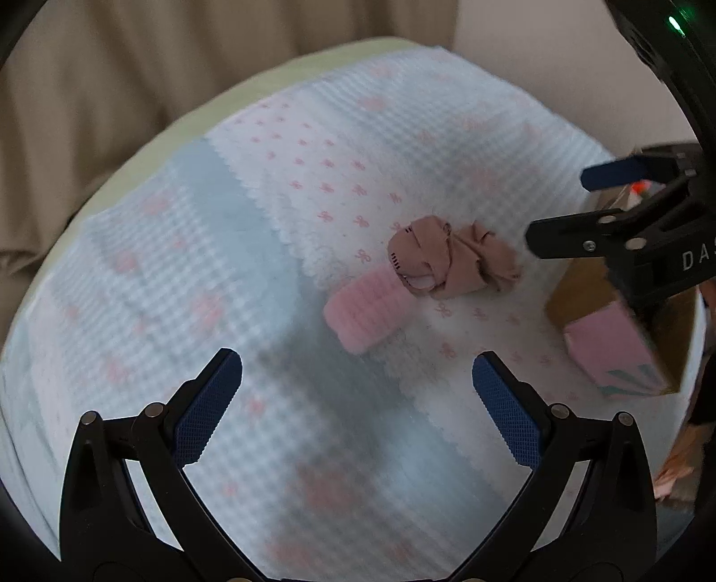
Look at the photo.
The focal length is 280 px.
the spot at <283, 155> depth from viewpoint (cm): 39.0
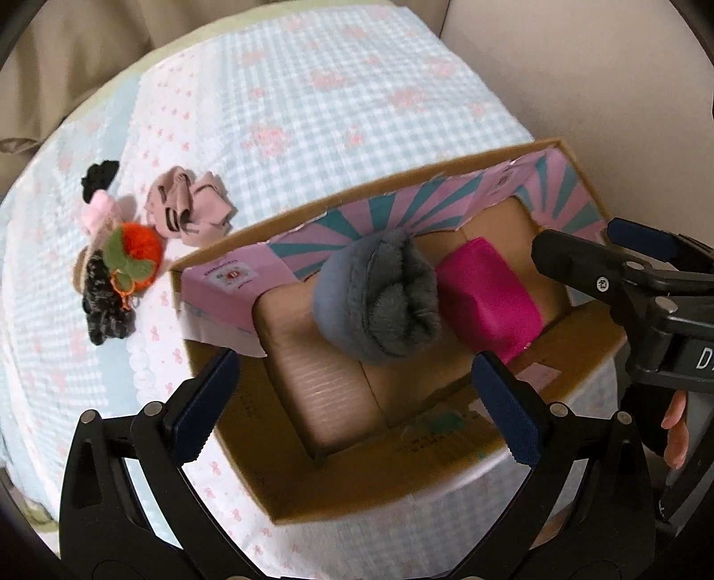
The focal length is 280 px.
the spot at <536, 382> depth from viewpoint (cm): 12.8
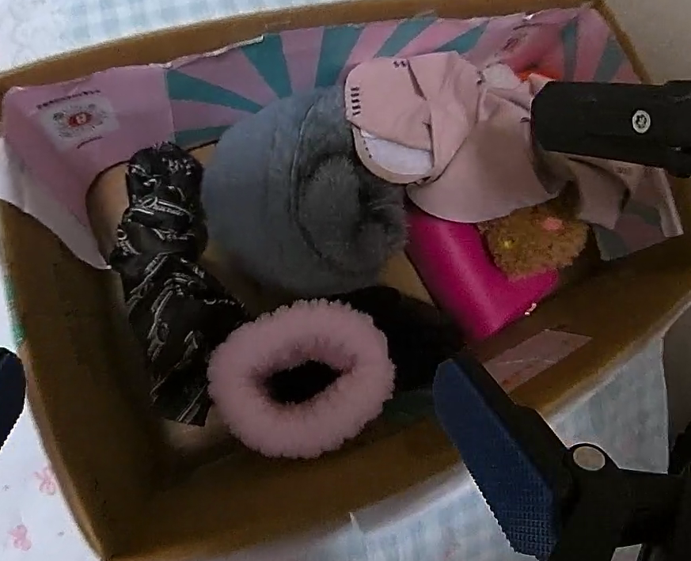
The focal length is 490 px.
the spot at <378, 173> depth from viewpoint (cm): 16.4
